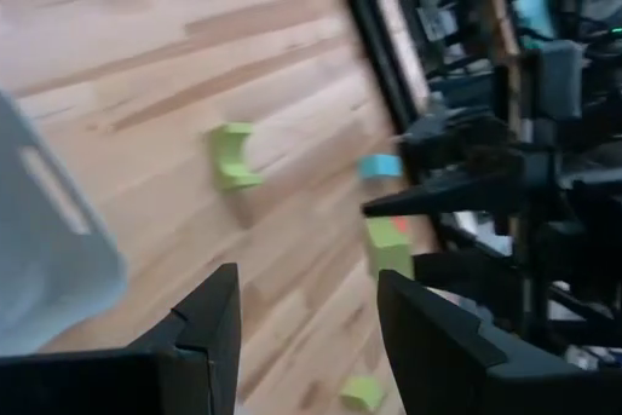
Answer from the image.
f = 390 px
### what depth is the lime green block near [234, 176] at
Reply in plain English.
The lime green block near [234, 176] sits about 0.37 meters away.

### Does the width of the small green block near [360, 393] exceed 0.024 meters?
Yes

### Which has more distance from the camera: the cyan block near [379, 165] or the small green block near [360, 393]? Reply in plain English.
I'd go with the cyan block.

